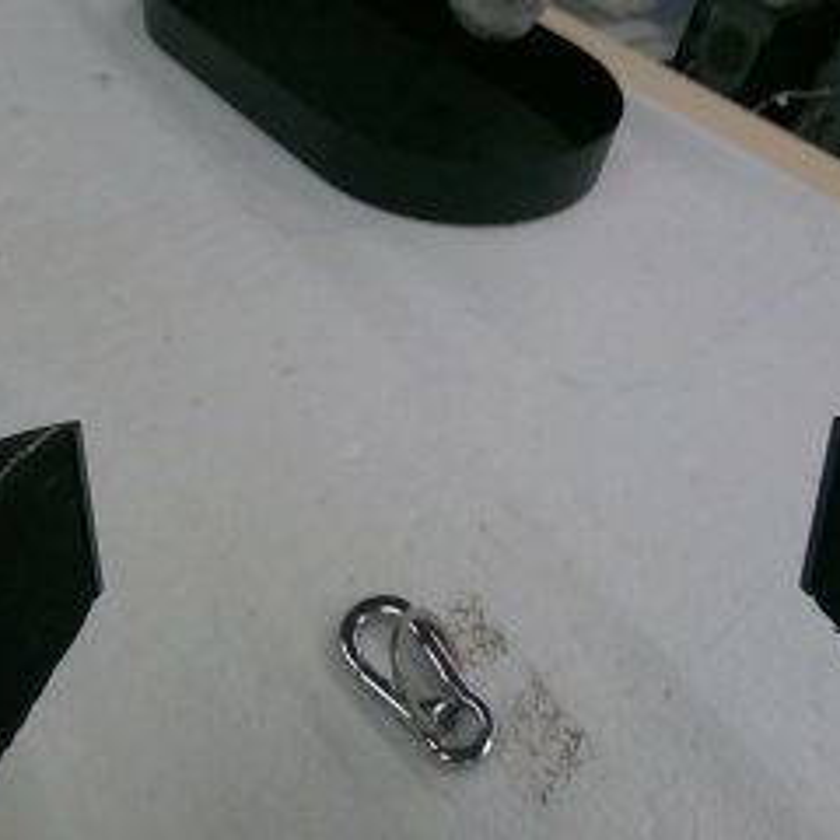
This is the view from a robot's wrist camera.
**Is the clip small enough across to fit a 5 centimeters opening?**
yes

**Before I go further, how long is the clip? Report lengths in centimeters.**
4.8 centimeters

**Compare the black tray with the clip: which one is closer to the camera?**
the clip

